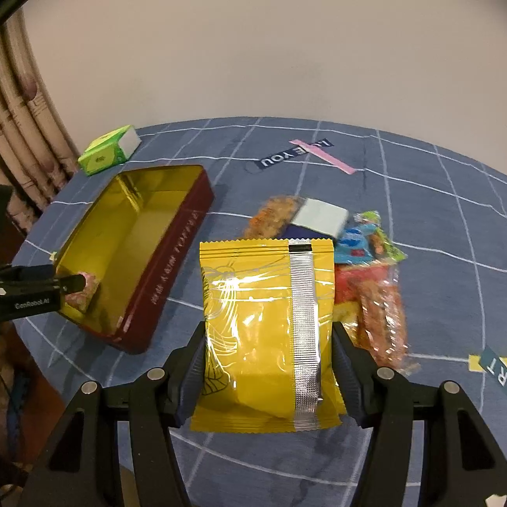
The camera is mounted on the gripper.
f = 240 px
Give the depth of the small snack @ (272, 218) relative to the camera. Somewhere near 0.252 metres.
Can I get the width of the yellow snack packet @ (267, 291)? Somewhere near 0.056 metres.
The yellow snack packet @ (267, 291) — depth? The depth is 0.112 metres.
